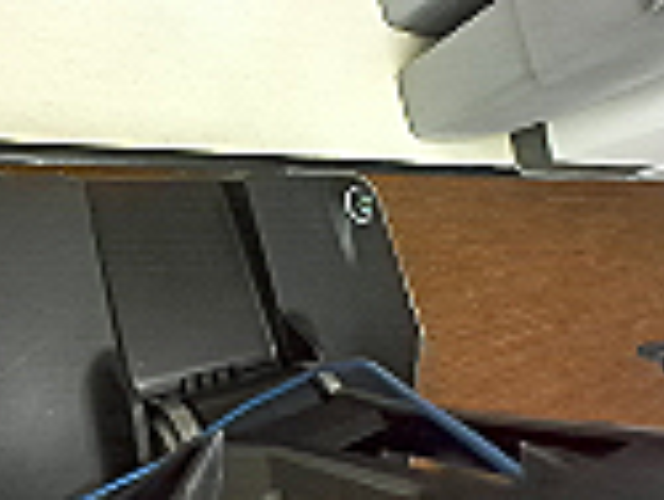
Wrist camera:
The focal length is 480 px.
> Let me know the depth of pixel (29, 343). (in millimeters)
414
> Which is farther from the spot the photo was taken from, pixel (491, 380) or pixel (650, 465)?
pixel (491, 380)
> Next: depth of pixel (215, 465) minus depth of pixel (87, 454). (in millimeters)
-293
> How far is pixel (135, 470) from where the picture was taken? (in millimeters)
427
